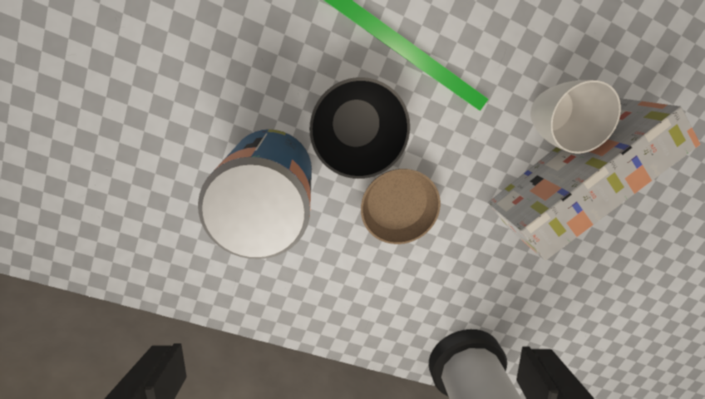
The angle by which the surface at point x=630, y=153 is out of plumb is 89°.
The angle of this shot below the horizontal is 69°.
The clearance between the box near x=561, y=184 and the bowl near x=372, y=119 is 4.6 inches.
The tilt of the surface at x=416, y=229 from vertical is 24°.
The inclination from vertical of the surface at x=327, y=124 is 46°.
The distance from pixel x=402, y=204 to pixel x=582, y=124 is 7.1 inches.
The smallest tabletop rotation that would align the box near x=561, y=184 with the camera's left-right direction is 42°.
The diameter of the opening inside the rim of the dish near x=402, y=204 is 2.8 inches.
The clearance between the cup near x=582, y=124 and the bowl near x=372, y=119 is 4.5 inches.
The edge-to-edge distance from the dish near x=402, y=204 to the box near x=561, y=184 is 2.2 inches.
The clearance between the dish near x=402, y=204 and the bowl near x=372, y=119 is 0.4 inches.
